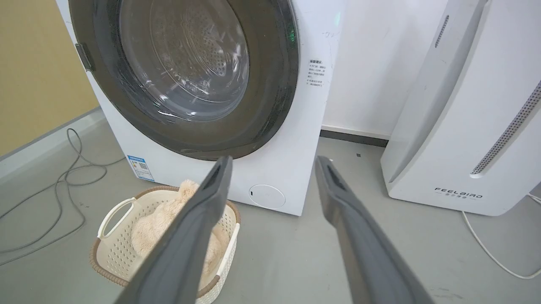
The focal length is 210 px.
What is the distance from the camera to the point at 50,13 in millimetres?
803

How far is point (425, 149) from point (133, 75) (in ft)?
2.59

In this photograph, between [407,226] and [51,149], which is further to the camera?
[51,149]

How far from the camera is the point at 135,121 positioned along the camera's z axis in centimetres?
52.5

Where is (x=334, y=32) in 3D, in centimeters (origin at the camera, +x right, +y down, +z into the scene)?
(10.5, -18.7, 33.0)

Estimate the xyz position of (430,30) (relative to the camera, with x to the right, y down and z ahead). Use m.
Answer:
(0.550, -0.403, 0.684)

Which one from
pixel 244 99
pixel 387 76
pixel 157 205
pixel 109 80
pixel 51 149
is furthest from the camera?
pixel 51 149

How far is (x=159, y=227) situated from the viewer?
48.3 cm

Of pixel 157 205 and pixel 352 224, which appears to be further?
pixel 157 205

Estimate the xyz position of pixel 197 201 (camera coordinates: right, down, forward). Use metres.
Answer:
(-0.028, 0.021, 0.082)

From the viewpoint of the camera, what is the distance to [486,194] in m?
0.61

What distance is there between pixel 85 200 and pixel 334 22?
92.4 centimetres

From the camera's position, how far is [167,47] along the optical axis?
18.16 inches

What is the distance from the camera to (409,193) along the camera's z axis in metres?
0.70

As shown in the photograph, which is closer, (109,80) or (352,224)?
(352,224)

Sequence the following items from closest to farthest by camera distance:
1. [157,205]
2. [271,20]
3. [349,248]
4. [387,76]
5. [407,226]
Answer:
1. [349,248]
2. [271,20]
3. [157,205]
4. [407,226]
5. [387,76]

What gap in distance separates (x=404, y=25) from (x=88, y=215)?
1240 mm

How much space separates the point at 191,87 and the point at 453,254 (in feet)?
2.84

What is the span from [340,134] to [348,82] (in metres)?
0.26

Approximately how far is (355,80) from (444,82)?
14.87 inches

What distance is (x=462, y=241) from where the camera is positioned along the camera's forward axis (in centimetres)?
61.7

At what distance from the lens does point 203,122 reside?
0.49m

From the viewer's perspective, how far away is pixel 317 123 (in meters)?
0.44
